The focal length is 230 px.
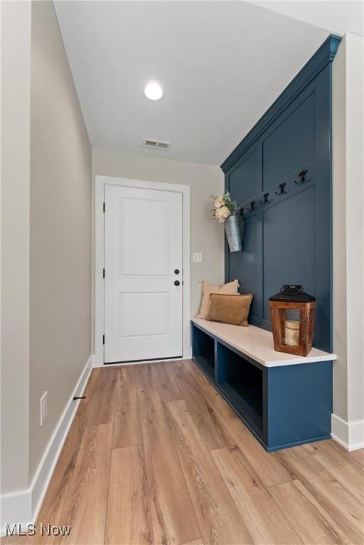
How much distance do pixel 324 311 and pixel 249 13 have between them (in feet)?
5.79

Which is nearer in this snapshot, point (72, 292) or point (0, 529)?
point (0, 529)

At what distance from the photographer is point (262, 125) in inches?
81.4

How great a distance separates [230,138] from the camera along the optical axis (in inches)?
94.2

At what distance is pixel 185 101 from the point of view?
1878 millimetres

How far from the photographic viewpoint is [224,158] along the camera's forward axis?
2.79 metres

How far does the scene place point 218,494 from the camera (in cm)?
100

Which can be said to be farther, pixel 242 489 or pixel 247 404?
pixel 247 404

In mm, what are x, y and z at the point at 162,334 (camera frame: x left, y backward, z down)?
(228, -2693, 727)

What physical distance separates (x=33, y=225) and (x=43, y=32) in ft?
2.98

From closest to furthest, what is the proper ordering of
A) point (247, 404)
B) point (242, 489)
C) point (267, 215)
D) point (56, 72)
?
point (242, 489)
point (56, 72)
point (247, 404)
point (267, 215)

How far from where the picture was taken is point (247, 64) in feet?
5.12

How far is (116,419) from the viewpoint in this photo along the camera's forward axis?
1558mm

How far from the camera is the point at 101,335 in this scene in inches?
98.9

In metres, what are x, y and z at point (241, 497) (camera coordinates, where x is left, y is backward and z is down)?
(-0.25, -0.99, 0.97)

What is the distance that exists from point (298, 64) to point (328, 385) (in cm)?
211

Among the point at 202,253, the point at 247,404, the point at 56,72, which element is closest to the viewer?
the point at 56,72

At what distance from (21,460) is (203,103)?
2.48m

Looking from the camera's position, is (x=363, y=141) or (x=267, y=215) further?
(x=267, y=215)

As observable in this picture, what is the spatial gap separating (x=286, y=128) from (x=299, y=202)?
0.64m

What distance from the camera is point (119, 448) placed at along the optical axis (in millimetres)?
1290

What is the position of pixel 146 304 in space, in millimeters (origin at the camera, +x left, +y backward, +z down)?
(406, -2658, 365)

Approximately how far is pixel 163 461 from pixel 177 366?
1326 millimetres
